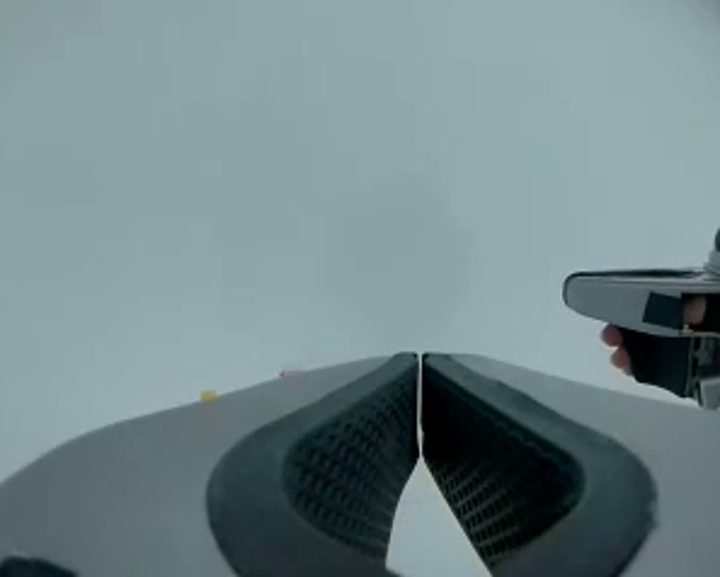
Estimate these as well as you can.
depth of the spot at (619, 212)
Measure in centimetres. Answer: The depth is 79.0 centimetres.
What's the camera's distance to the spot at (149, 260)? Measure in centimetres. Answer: 70.3 centimetres, roughly.
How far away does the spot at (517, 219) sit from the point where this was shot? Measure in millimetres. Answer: Maybe 764 millimetres.
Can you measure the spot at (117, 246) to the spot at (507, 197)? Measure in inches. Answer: ~33.1 inches
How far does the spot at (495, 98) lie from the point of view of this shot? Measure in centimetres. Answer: 76.6 centimetres or so.
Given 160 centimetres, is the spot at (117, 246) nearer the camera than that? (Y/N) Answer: Y.
